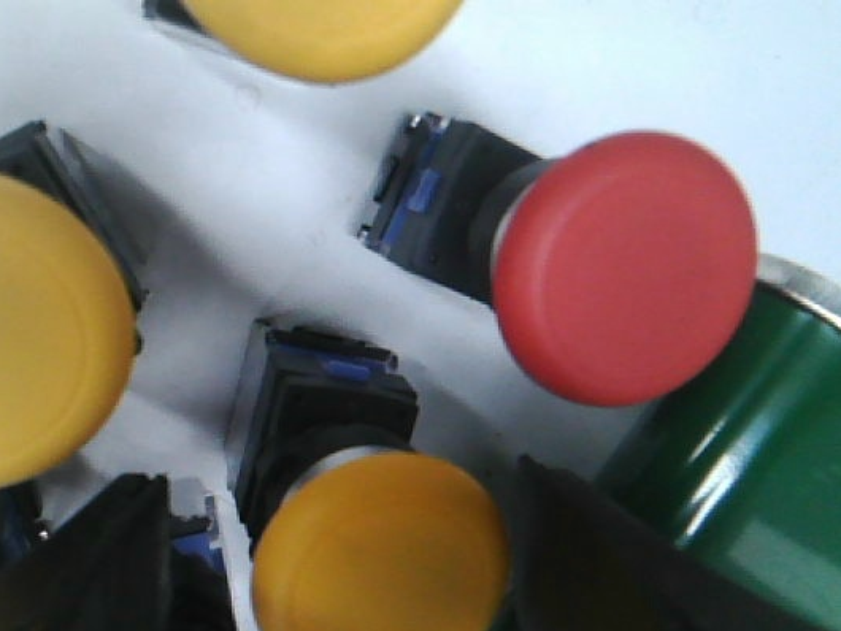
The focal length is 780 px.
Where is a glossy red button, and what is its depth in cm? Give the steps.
Location: (627, 265)
Endpoints: (582, 402), (671, 136)
Size in the image = sqrt((671 - 582)^2 + (402 - 136)^2) = 280 px
Actual size: about 3.7 cm
Distance from the camera = focal length * actual size / size in the image = 780 * 3.7 / 280 = 10.3 cm
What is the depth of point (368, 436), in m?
0.129
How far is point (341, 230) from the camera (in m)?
0.172
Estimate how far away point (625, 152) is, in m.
0.101
